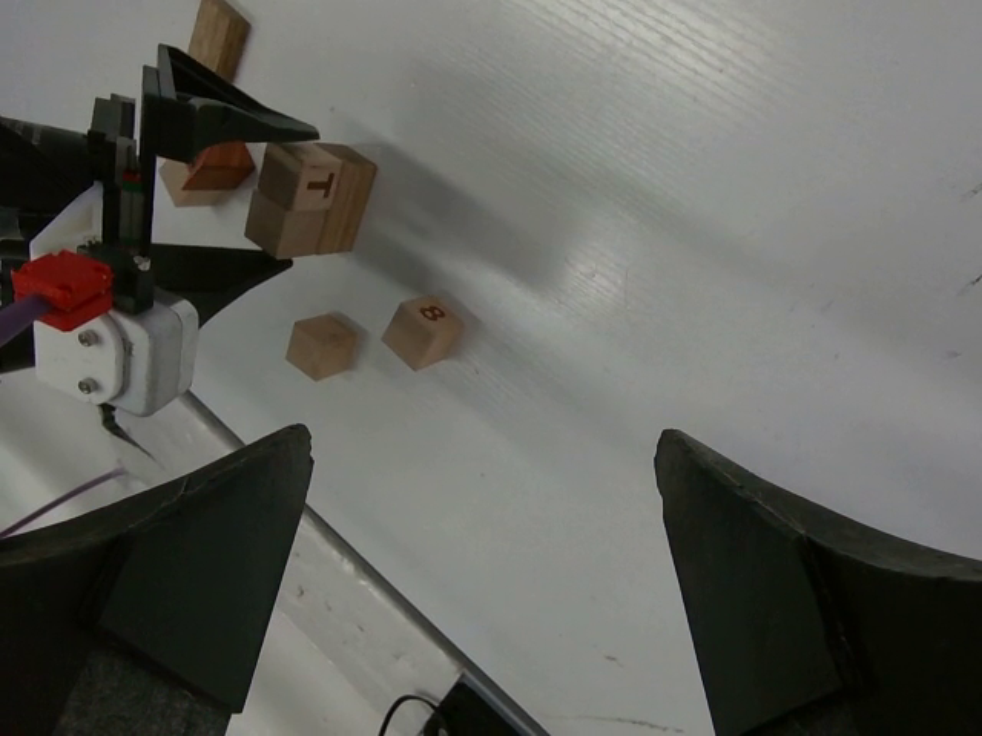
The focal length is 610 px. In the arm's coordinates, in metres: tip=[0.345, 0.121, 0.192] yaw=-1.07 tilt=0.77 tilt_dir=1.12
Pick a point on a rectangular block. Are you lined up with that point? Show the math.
Rectangular block: at (220, 34)
Going straight down, the gripper lands at: (672, 316)
Gap right in the picture ~ -0.292 m
Gap up in the picture ~ 0.159 m
Picture right, in the arm's axes = (cos(yaw), sin(yaw)) = (cos(-1.07), sin(-1.07)) = (0.480, -0.877)
Picture up, in the arm's axes = (-sin(yaw), cos(yaw)) = (0.877, 0.480)
Move = gap right * picture right + gap up * picture up = -0.292 * (0.480, -0.877) + 0.159 * (0.877, 0.480) = (-0.001, 0.332) m
Target = tip + move = (0.345, 0.121) + (-0.001, 0.332) = (0.344, 0.453) m
Distance to move = sqrt((-0.001)**2 + 0.332**2) = 0.332 m
Lined up (within 0.02 m)? 0.332 >= 0.02, so no
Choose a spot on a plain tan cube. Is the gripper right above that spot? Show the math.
Plain tan cube: at (424, 330)
Going straight down, the gripper lands at: (672, 316)
Gap right in the picture ~ -0.131 m
Gap up in the picture ~ -0.015 m
Picture right, in the arm's axes = (cos(yaw), sin(yaw)) = (cos(-1.07), sin(-1.07)) = (0.480, -0.877)
Picture up, in the arm's axes = (-sin(yaw), cos(yaw)) = (0.877, 0.480)
Move = gap right * picture right + gap up * picture up = -0.131 * (0.480, -0.877) + (-0.015) * (0.877, 0.480) = (-0.076, 0.108) m
Target = tip + move = (0.345, 0.121) + (-0.076, 0.108) = (0.269, 0.229) m
Distance to move = sqrt((-0.076)**2 + 0.108**2) = 0.132 m
Lined up (within 0.02 m)? 0.132 >= 0.02, so no
